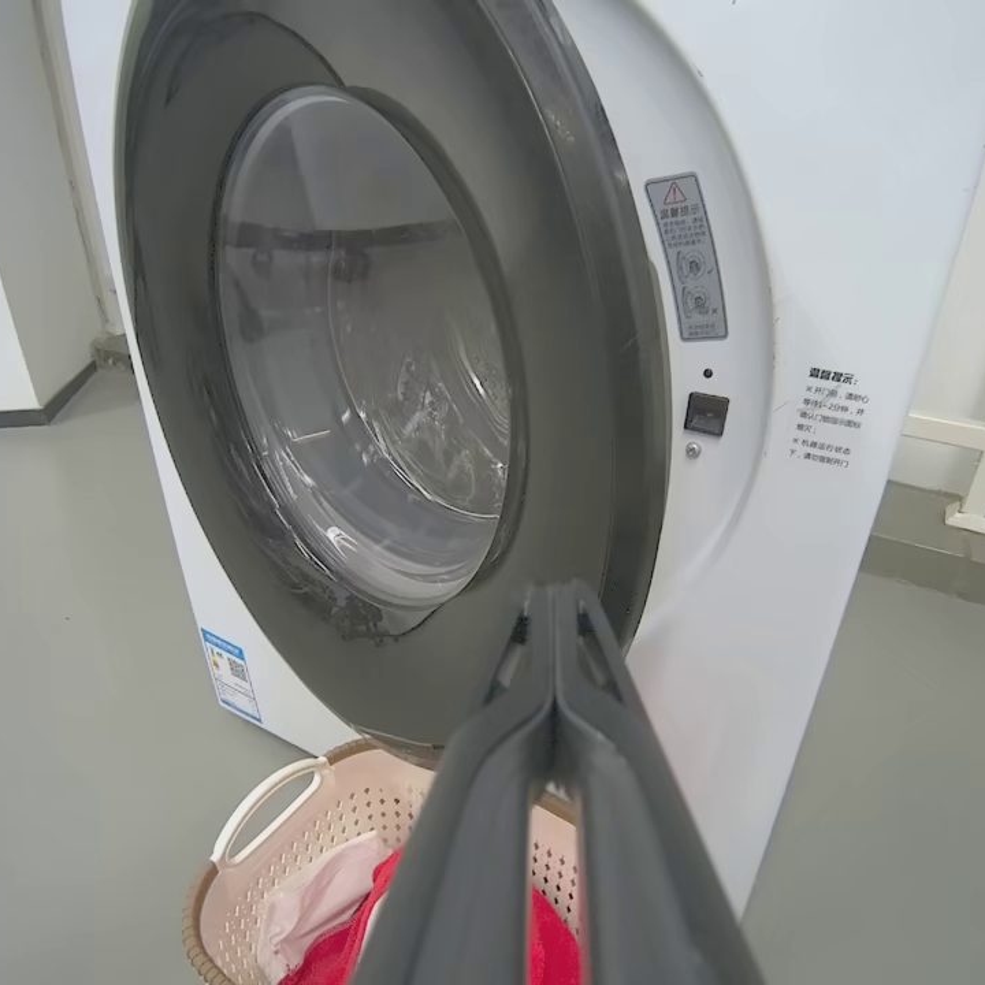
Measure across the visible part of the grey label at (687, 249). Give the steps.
Physical size ≈ 8.2 cm
Edges: (671, 177), (708, 338)
Apparent size = √((708 - 671)² + (338 - 177)²) = 165 px
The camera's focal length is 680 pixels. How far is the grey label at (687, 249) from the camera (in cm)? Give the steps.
Depth = focal length · physical size / apparent size = 680 · 8.2 / 165 = 33.8 cm
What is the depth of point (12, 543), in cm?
110.3
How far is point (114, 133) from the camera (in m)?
0.450
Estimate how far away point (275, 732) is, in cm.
71.6
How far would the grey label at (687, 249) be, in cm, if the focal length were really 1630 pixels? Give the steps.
Depth = focal length · physical size / apparent size = 1630 · 8.2 / 165 = 81.0 cm
